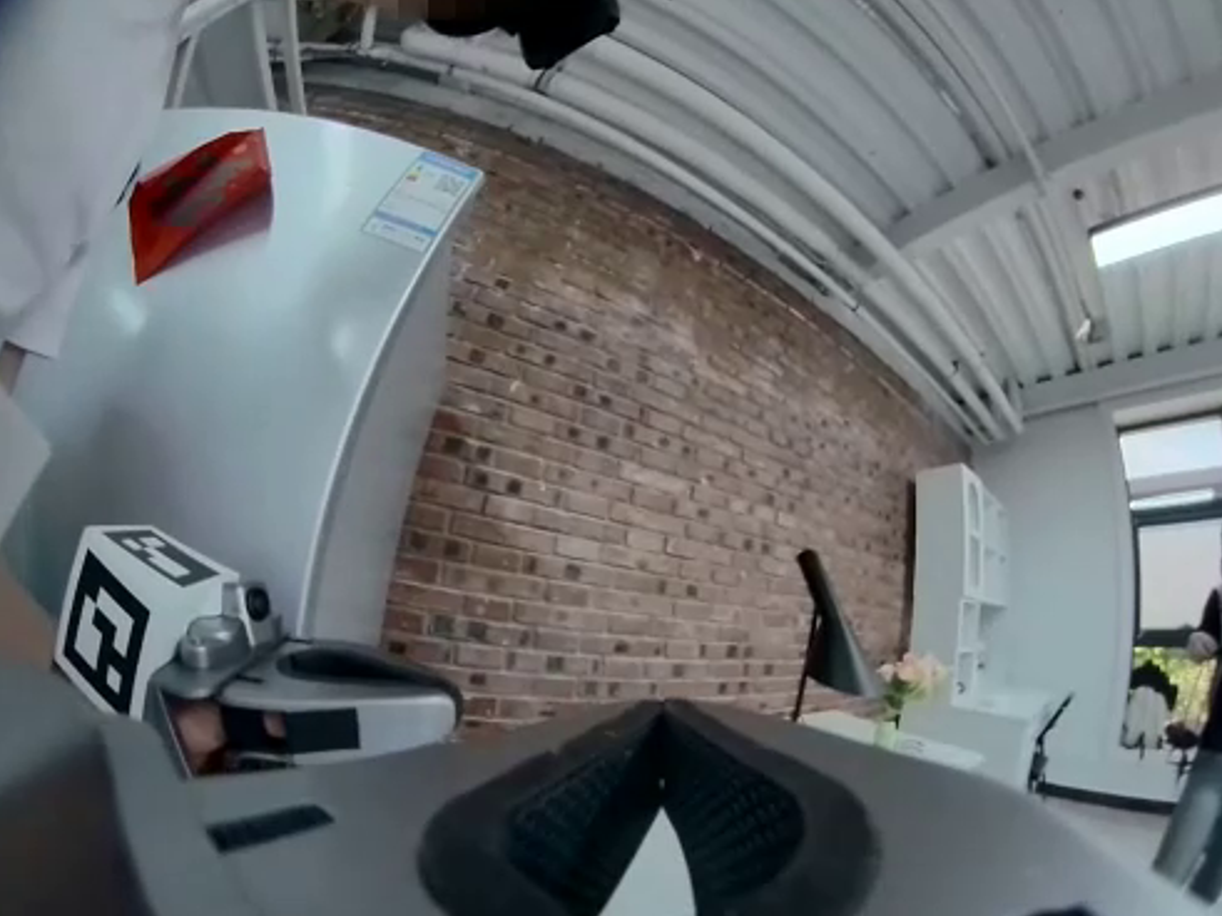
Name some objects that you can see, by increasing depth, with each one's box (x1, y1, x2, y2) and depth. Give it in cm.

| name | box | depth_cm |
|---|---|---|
| black desk lamp | [791, 550, 884, 722] | 59.3 |
| flower bouquet | [874, 652, 948, 749] | 75.9 |
| white shelf unit | [911, 465, 1010, 704] | 155.7 |

